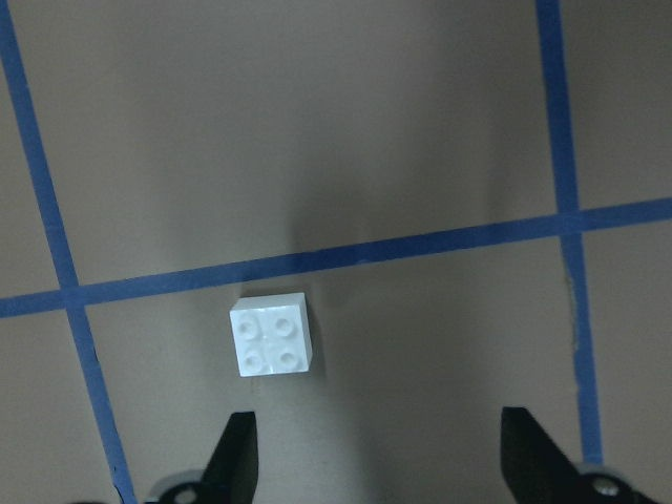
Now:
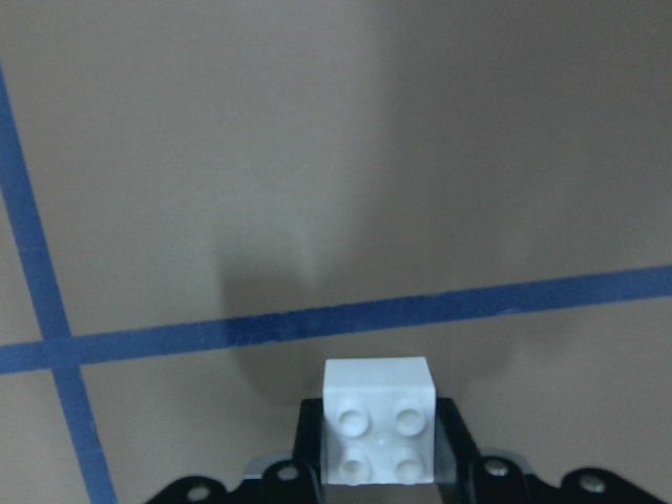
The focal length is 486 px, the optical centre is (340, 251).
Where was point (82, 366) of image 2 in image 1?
[86, 306]
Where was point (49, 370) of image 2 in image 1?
[64, 309]
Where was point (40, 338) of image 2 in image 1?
[58, 288]
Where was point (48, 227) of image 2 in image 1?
[63, 213]
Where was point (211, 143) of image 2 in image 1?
[164, 156]
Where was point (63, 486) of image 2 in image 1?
[73, 392]
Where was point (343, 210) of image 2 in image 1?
[250, 197]
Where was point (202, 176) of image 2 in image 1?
[159, 178]
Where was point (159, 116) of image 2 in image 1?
[131, 140]
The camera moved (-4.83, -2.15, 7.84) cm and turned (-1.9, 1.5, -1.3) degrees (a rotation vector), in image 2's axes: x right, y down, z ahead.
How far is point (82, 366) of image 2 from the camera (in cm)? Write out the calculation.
In image 1: (86, 306)
Lens distortion: small
Without the rotation = (86, 306) rotated by (1.9, -1.5, 1.3) degrees = (69, 284)
Parallax in y = 284 - 366 = -82 px
Pixels from centre = 284 - 251 = 33 px
Depth = (focal length * move down - pixels from centre * move ahead) / parallax = (486 * (-2.15) - 33 * 7.84) / (-82) = (-1044.9 - 258.72) / (-82) = -1303.62 / (-82) = 15.9 cm
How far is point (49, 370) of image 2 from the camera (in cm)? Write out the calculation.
In image 1: (64, 309)
Lens distortion: small
Without the rotation = (64, 309) rotated by (1.9, -1.5, 1.3) degrees = (47, 287)
Parallax in y = 287 - 370 = -83 px
Pixels from centre = 287 - 251 = 36 px
Depth = (focal length * move down - pixels from centre * move ahead) / parallax = (486 * (-2.15) - 36 * 7.84) / (-83) = (-1044.9 - 282.24) / (-83) = -1327.14 / (-83) = 16.0 cm
